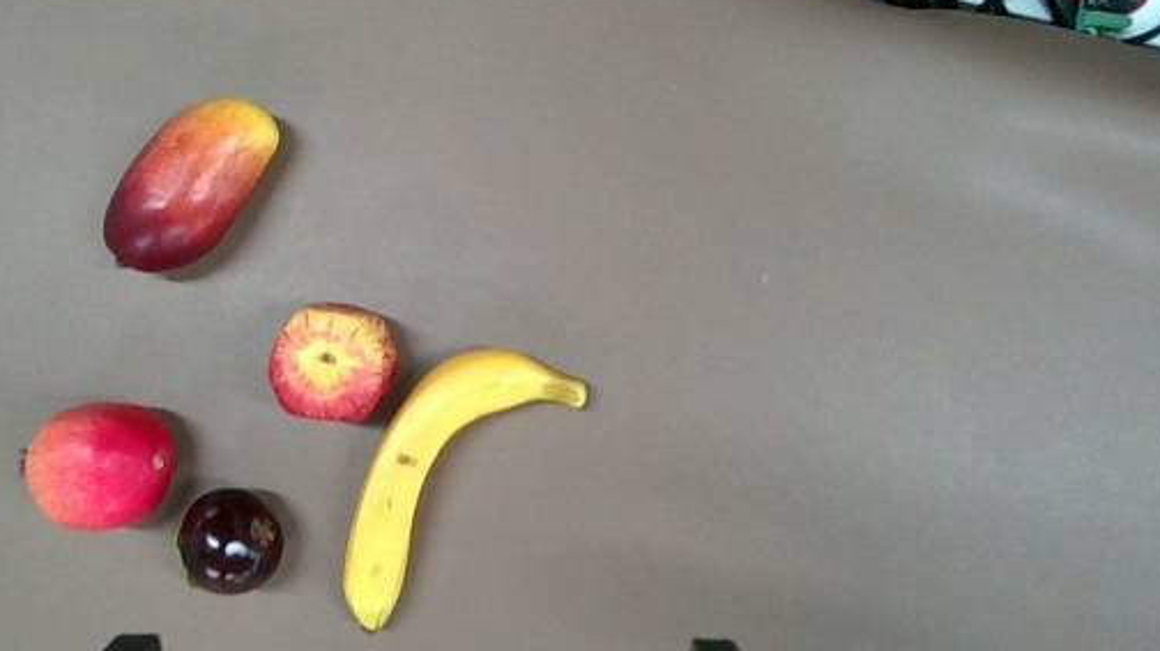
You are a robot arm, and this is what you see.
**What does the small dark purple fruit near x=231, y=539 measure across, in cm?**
6 cm.

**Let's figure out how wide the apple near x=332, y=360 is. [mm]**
69 mm.

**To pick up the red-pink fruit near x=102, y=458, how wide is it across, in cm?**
8 cm.

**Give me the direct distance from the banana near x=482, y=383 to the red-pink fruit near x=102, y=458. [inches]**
8 in.

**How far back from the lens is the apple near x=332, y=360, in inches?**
19 in.

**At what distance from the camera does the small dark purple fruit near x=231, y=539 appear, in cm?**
50 cm.

